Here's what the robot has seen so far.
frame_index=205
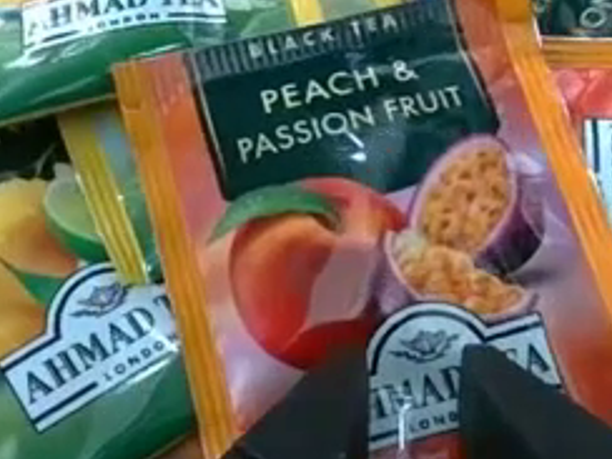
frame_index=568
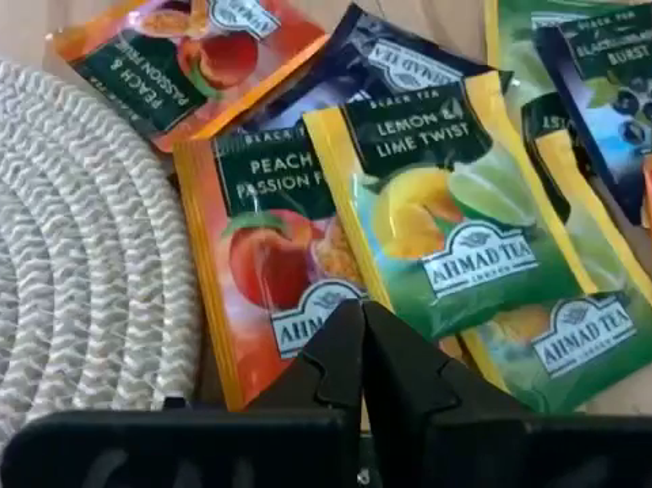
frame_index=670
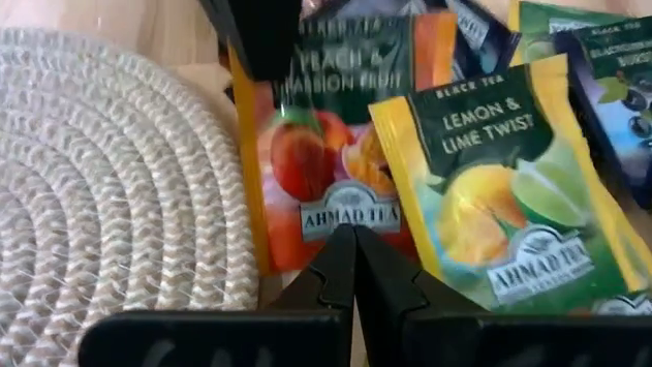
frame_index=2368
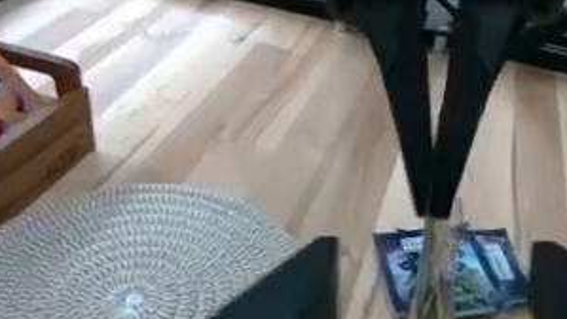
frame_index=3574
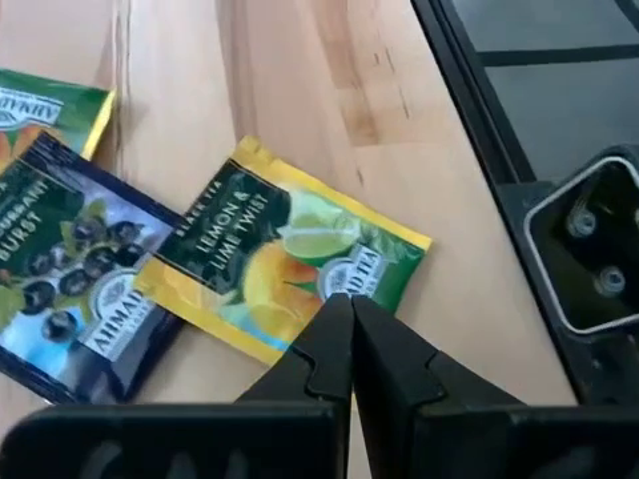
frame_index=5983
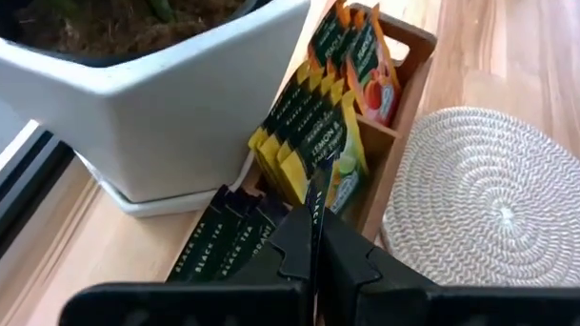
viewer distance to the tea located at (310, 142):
16.7 cm
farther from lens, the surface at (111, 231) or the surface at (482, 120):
The surface at (482, 120)
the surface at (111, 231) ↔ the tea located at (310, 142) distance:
13.7 cm
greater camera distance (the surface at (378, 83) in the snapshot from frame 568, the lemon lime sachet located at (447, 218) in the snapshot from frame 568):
The surface at (378, 83) in the snapshot from frame 568
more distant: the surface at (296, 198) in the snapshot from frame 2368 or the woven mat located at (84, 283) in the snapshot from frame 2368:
The surface at (296, 198) in the snapshot from frame 2368
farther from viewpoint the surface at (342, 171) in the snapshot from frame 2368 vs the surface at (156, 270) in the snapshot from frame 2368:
The surface at (342, 171) in the snapshot from frame 2368
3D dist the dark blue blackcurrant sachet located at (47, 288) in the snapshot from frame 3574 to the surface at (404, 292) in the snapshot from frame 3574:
10.8 cm
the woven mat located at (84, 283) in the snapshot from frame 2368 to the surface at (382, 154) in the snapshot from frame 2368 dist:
22.8 cm
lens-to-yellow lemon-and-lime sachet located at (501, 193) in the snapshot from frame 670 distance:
9.1 cm
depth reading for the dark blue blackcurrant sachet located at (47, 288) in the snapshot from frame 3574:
12.4 cm
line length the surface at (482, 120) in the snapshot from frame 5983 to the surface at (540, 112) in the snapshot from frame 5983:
7.2 cm
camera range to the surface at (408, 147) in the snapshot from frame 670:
9.5 cm
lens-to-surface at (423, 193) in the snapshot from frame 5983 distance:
22.7 cm
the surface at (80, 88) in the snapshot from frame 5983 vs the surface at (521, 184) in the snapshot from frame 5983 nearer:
The surface at (80, 88) in the snapshot from frame 5983
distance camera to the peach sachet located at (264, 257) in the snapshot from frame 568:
12.1 cm
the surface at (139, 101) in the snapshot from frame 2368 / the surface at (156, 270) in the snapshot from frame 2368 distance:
19.3 cm
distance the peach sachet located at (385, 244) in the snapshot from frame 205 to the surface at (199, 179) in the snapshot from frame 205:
2.7 cm
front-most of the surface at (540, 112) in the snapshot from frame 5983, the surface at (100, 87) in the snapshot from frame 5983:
The surface at (100, 87) in the snapshot from frame 5983
